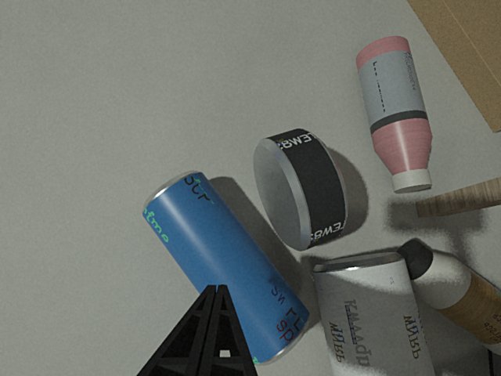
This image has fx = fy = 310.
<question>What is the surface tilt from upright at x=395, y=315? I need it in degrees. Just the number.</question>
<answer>88</answer>
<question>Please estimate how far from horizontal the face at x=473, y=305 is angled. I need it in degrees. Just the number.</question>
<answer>23</answer>
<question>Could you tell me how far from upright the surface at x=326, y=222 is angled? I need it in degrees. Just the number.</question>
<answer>46</answer>
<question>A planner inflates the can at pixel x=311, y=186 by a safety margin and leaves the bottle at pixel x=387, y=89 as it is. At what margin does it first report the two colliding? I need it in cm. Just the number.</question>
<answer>7.5</answer>
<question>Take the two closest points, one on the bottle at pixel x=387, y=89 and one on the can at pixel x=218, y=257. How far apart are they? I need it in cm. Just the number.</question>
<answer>12.5</answer>
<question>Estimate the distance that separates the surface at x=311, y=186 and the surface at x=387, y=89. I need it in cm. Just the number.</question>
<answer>14.1</answer>
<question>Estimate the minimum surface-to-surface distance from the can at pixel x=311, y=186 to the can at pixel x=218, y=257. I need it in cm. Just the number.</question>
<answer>1.7</answer>
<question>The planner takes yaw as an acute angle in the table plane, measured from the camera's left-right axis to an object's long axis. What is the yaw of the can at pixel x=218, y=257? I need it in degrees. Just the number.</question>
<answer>52</answer>
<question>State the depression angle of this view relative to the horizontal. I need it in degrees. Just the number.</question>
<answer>73</answer>
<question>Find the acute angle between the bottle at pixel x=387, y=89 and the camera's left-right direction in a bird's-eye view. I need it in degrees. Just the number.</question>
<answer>84</answer>
